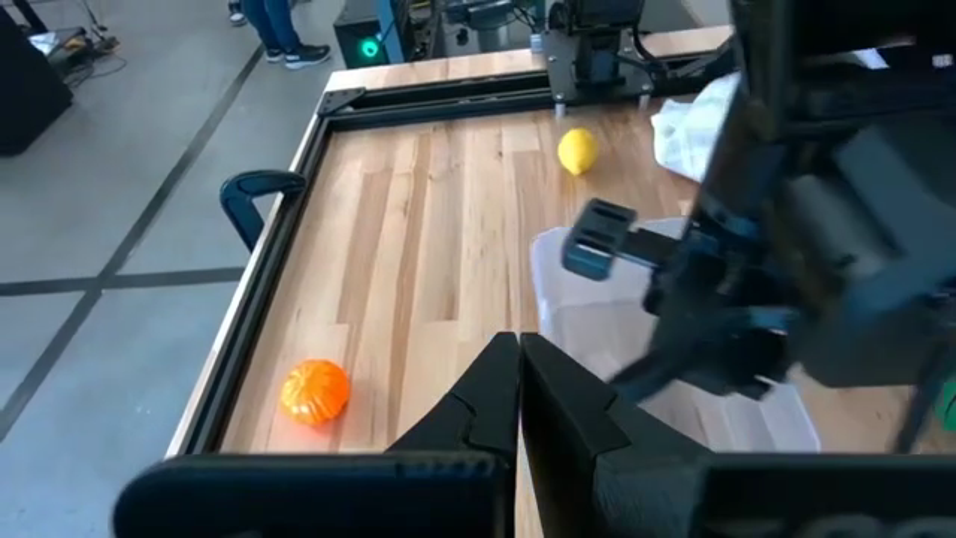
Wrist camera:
To approach the orange at column 314, row 396 from the side facing the lemon, do I come in from the right or left, in the camera view? right
For a vector drawn from the lemon to the orange at column 314, row 396 in image coordinates, does its horizontal component point left or right? left
Trimming the image upward from its lower edge, which of the lemon or the orange at column 314, row 396 is the last to be trimmed off? the lemon
